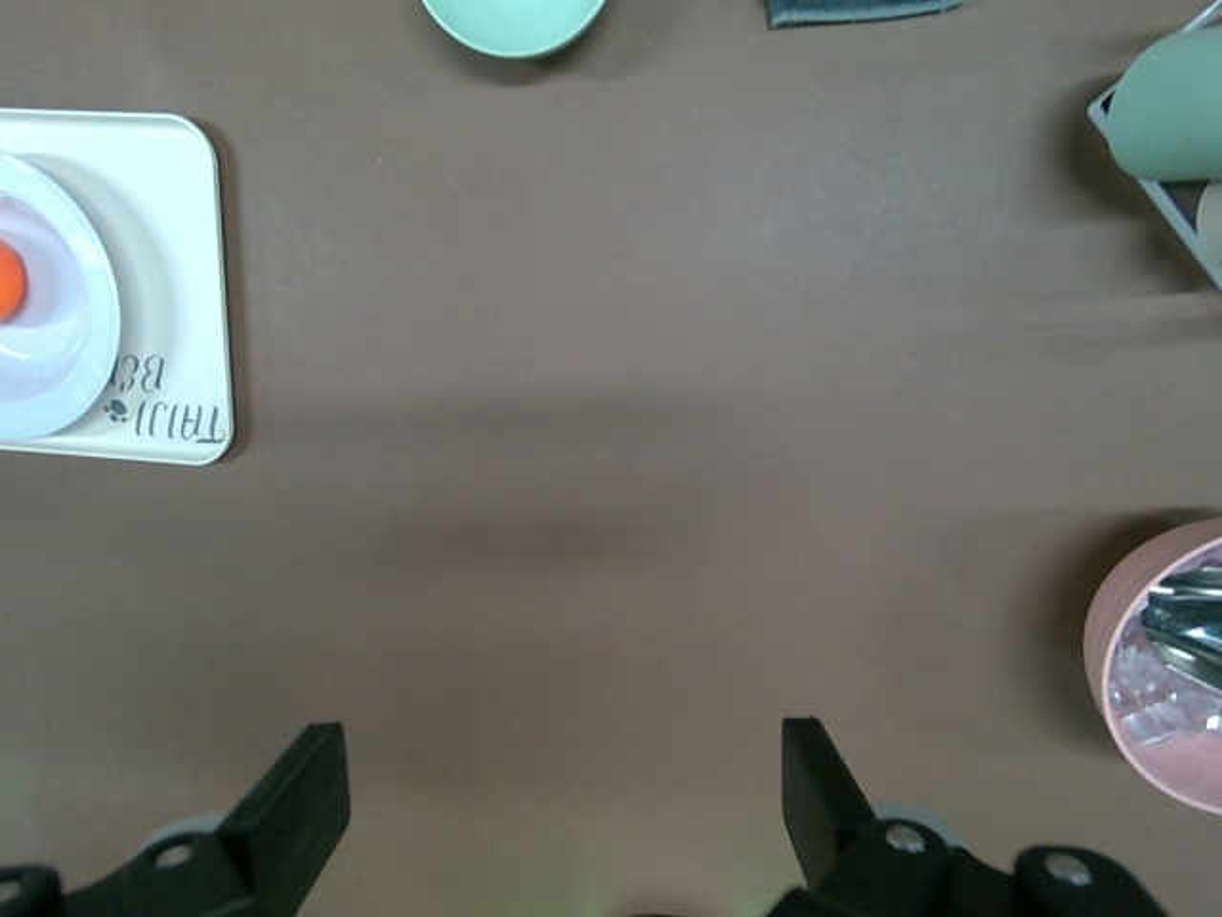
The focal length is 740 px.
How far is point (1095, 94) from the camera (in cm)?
47.2
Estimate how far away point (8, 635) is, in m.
0.67
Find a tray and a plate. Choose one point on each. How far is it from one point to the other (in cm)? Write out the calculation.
Tray: pixel (138, 172), depth ≈ 56.0 cm
Plate: pixel (62, 339), depth ≈ 59.6 cm
Difference in the image plane ≈ 14.8 cm
Depth difference = 59.6 - 56.0 = 3.6 cm
Total distance = √(difference in the image plane² + depth difference²) = √(14.8² + 3.6²) = 15.2 cm
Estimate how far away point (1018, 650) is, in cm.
55.8
